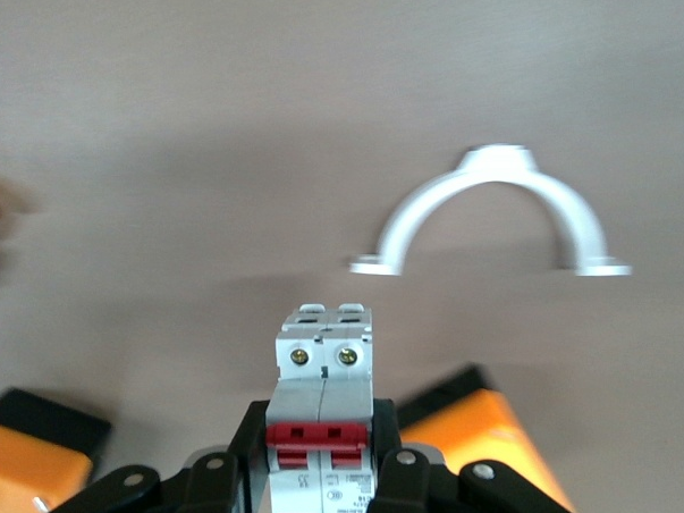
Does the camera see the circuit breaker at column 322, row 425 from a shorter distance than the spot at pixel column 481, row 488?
No.
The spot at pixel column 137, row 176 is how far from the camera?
~25.5 centimetres.
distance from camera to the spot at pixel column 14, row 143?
~25.1 centimetres.
